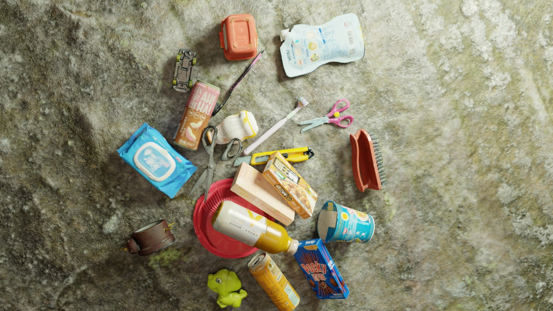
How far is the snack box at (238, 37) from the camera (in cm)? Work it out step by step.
Opposite edges: (238, 14), (238, 60)
True size across the line of sight ≈ 9.8 cm
Apparent size = 60 − 14 = 46 px
Focal length ≈ 400 px
Distance = focal length × true size / apparent size = 400 × 9.8 / 46 = 85.2 cm
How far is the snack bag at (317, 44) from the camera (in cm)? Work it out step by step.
Opposite edges: (280, 54), (362, 33)
True size across the line of sight ≈ 19.1 cm
Apparent size = √((362 − 280)² + (54 − 33)²) = 85 px
Distance = focal length × true size / apparent size = 400 × 19.1 / 85 = 89.9 cm
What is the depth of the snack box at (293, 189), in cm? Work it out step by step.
Opposite edges: (267, 159), (313, 210)
True size across the line of sight ≈ 15.6 cm
Apparent size = √((313 − 267)² + (210 − 159)²) = 69 px
Distance = focal length × true size / apparent size = 400 × 15.6 / 69 = 90.4 cm
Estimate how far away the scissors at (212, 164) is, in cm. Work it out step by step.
Opposite edges: (211, 125), (188, 196)
True size across the line of sight ≈ 16.0 cm
Apparent size = √((211 − 188)² + (196 − 125)²) = 75 px
Distance = focal length × true size / apparent size = 400 × 16.0 / 75 = 85.3 cm
